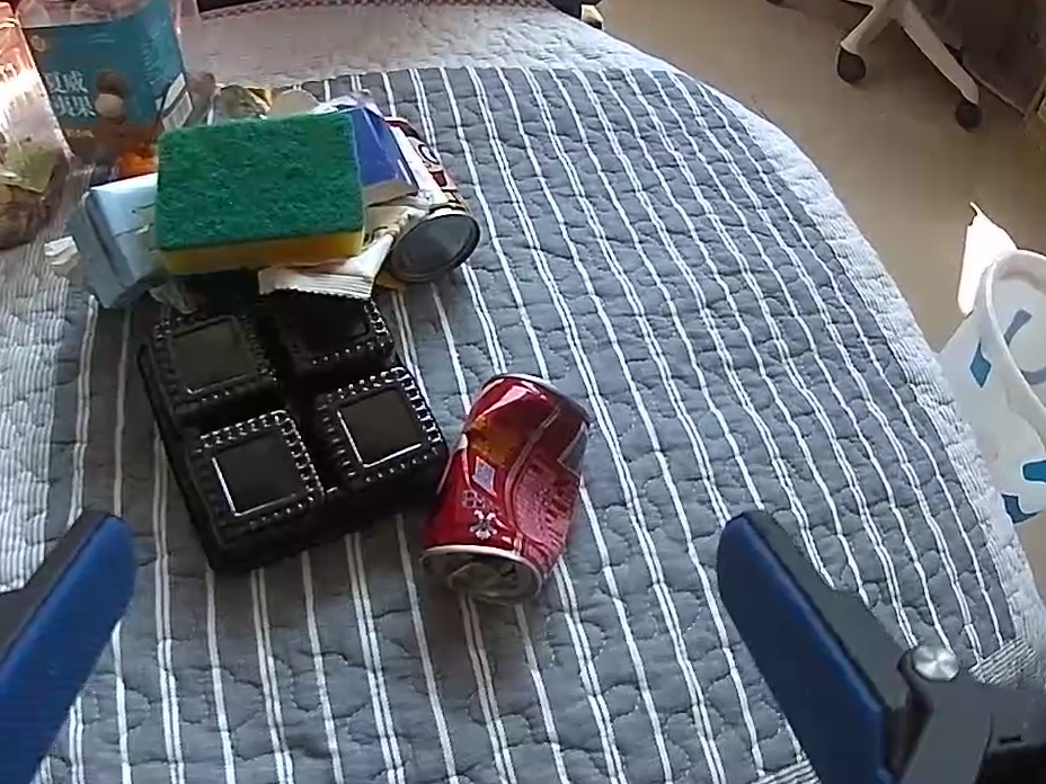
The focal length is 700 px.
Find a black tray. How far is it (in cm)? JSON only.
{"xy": [299, 434], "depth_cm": 27.0}
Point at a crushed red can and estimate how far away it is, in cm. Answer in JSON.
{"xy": [506, 506], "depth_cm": 26.2}
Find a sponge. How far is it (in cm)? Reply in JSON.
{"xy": [268, 190], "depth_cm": 27.7}
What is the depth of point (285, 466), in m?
0.263
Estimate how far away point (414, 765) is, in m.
0.228
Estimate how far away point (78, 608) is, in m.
0.088
